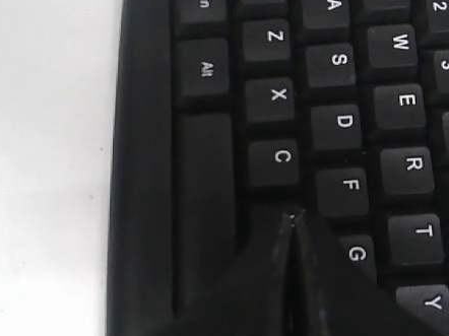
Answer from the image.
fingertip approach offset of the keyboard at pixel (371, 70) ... 0.045 meters
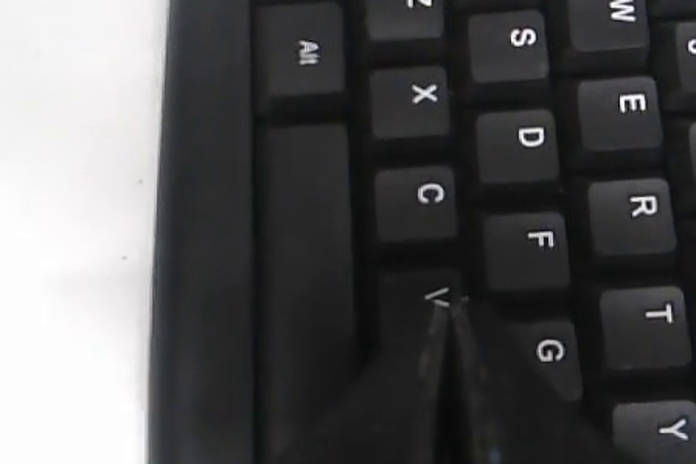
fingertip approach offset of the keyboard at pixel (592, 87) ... 0.035 meters
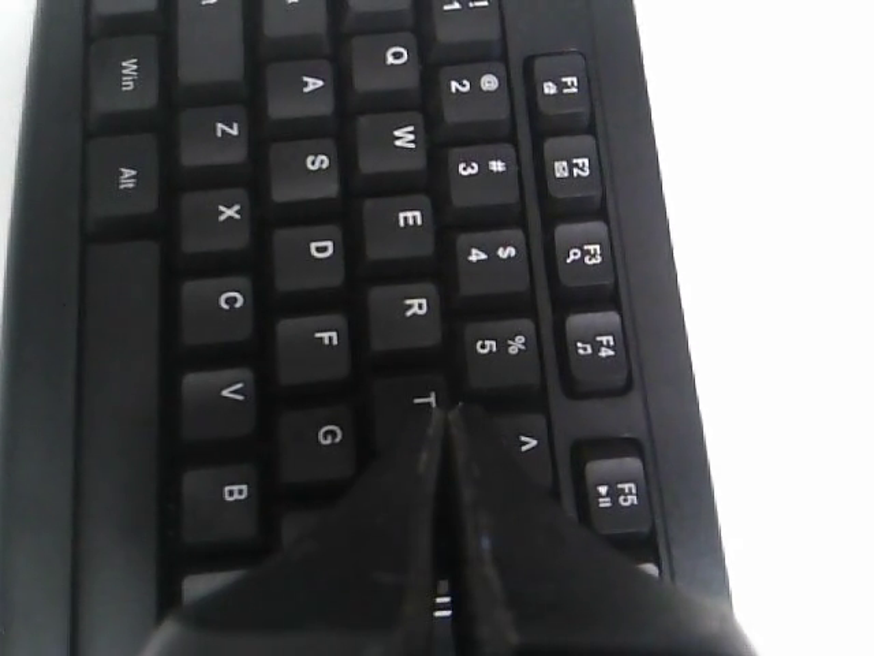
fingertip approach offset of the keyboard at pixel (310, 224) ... 0.037 meters
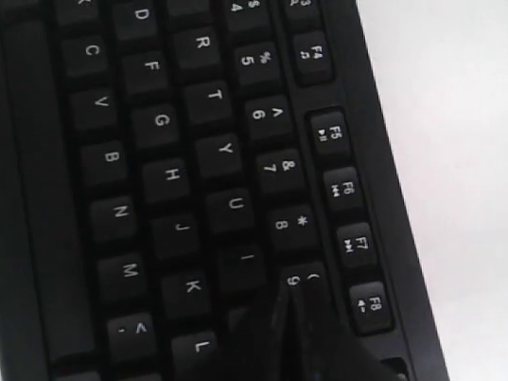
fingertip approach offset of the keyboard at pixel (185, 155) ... 0.050 meters
